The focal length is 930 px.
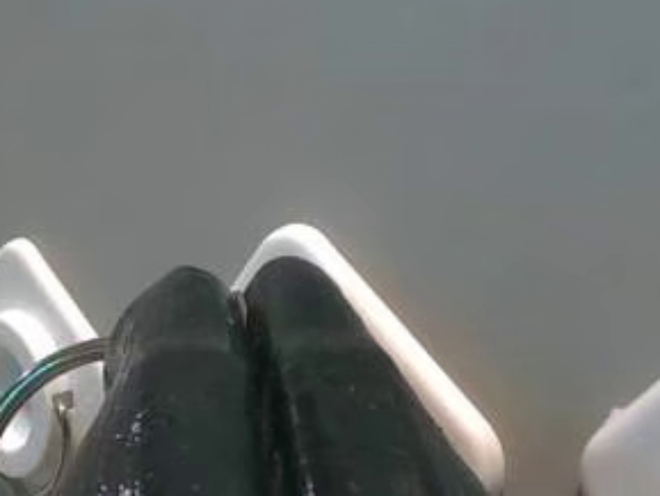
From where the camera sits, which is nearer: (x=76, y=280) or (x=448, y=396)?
(x=448, y=396)

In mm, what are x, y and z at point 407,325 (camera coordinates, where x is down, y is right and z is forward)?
(9, 9, 111)

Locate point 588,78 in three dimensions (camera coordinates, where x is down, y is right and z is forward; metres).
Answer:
(-0.017, 0.025, 0.096)

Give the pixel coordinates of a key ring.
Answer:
(10, 405)

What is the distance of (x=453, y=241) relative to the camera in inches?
4.15

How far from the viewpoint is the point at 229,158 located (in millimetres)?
124

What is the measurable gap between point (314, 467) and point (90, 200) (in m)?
0.087

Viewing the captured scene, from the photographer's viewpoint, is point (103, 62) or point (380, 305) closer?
point (380, 305)

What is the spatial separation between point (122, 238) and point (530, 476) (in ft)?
0.226

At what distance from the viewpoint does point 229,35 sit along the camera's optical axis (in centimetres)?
12.2

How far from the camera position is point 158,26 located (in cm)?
12.9

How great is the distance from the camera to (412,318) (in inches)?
4.33

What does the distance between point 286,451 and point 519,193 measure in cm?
4.3

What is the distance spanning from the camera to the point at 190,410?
0.068 meters

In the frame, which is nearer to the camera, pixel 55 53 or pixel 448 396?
pixel 448 396

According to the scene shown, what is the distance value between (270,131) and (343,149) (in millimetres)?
11

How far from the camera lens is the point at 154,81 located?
131 millimetres

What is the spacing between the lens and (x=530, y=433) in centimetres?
10.2
